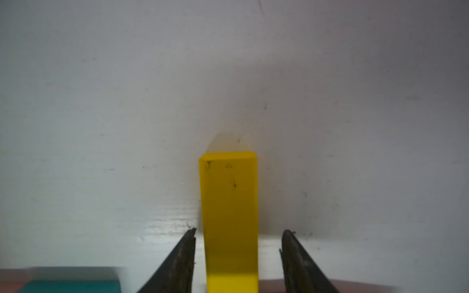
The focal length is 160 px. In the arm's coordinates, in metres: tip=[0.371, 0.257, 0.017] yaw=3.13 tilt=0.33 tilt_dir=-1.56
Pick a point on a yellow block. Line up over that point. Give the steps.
Yellow block: pixel (228, 170)
Going straight down, the gripper lands at: (243, 240)
Gap right in the picture ~ -0.007 m
Gap up in the picture ~ 0.041 m
Picture right, in the arm's axes = (cos(yaw), sin(yaw)) = (cos(3.13), sin(3.13)) = (-1.000, 0.012)
Picture up, in the arm's axes = (-sin(yaw), cos(yaw)) = (-0.012, -1.000)
Move = gap right * picture right + gap up * picture up = -0.007 * (-1.000, 0.012) + 0.041 * (-0.012, -1.000) = (0.007, -0.041) m
New position = tip + move = (0.371, 0.257) + (0.007, -0.041) = (0.378, 0.216) m
Distance to move = sqrt(0.007**2 + (-0.041)**2) = 0.042 m
Lined up to begin with (within 0.02 m)? 0.042 >= 0.02, so no
